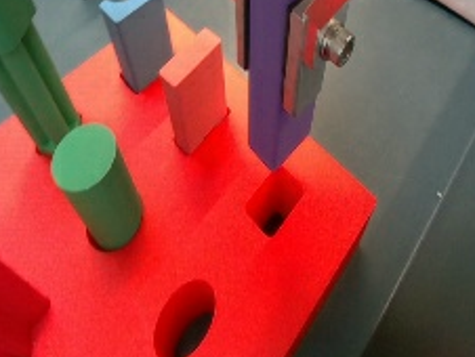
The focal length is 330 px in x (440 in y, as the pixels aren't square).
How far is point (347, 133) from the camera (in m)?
0.299
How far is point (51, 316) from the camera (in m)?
0.179
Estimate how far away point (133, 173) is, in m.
0.221
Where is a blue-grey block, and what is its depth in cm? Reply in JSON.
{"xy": [137, 30], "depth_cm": 23.1}
